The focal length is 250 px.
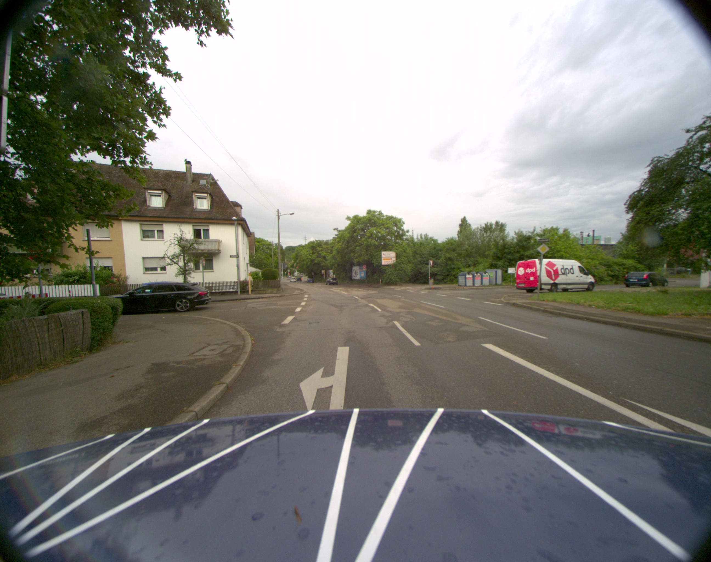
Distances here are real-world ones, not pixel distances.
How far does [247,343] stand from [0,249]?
20.6ft

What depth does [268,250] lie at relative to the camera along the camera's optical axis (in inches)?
2951

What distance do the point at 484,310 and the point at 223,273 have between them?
72.3 feet

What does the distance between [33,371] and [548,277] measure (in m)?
24.1

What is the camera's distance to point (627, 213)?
12583 millimetres

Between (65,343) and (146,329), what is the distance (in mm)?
3922

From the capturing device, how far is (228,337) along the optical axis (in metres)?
7.05

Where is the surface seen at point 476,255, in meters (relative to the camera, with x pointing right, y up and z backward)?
(17.99, 4.21, -37.73)

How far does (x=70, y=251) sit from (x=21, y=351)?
3343 mm

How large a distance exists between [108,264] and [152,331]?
63.7 ft

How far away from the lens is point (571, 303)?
11576 mm

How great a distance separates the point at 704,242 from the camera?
29.9 feet

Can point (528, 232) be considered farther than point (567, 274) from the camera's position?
Yes

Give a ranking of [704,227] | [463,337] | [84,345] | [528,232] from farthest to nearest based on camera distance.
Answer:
1. [528,232]
2. [704,227]
3. [463,337]
4. [84,345]

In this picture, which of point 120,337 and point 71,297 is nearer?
point 120,337

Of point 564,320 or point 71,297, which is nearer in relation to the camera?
point 564,320

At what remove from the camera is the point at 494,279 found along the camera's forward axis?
97.2 feet

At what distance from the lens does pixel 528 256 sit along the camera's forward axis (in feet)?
104

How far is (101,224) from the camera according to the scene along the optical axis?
6.43 metres

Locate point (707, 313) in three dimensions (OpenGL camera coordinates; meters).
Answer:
(10.67, -0.89, -7.59)

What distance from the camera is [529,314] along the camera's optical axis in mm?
10759

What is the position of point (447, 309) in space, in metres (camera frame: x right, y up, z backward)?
(4.47, -1.27, -12.29)

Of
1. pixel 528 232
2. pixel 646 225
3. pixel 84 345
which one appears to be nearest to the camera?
pixel 84 345
